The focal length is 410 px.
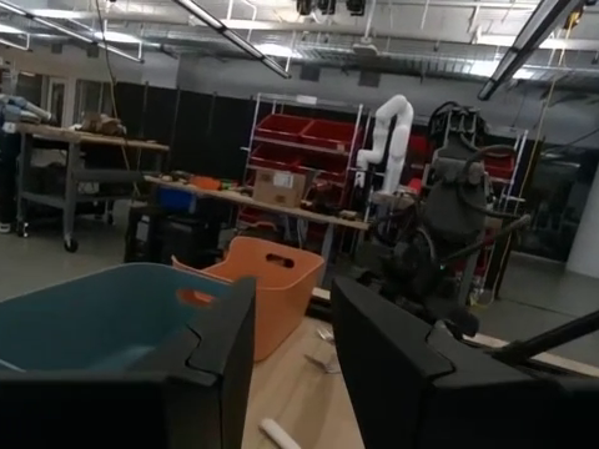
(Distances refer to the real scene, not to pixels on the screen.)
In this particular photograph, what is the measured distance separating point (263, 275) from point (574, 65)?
12.073 ft

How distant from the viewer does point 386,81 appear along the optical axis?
4455mm

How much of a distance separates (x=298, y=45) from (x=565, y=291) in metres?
3.54

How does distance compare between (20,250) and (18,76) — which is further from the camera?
(18,76)

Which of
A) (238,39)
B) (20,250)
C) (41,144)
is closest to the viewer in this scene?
(20,250)

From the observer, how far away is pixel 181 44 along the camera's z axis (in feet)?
15.20

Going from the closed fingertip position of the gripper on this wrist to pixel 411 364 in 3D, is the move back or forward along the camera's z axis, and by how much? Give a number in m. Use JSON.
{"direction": "back", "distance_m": 0.044}

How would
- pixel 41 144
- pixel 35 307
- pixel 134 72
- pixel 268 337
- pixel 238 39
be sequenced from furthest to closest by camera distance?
pixel 134 72 → pixel 238 39 → pixel 41 144 → pixel 268 337 → pixel 35 307

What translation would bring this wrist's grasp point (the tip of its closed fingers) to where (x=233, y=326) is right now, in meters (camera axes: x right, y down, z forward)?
(-0.012, -0.001, -0.036)

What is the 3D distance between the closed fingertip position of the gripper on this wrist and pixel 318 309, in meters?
0.69

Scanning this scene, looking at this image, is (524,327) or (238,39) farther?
(238,39)

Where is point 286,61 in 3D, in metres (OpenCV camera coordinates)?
(-0.160, -1.868, 4.647)

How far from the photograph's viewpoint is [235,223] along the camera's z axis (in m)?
3.68

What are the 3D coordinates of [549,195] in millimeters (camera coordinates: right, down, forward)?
(2438, -286, 4168)

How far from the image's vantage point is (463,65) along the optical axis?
12.742 feet

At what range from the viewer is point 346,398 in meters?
0.52

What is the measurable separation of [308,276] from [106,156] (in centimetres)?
347.1

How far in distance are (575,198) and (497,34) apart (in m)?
1.82

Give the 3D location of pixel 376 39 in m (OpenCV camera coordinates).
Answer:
(0.711, -1.741, 3.874)

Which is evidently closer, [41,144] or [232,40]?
[41,144]

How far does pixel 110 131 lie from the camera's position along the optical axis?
11.533ft

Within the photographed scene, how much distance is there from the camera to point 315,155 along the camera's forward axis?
3771mm

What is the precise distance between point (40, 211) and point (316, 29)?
3.12 metres

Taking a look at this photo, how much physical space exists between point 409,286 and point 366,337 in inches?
16.24

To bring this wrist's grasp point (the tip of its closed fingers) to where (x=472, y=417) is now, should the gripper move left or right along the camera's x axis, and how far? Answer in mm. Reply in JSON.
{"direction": "right", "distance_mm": 21}

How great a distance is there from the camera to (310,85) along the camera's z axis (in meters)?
4.62

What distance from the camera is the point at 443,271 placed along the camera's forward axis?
47.2 centimetres
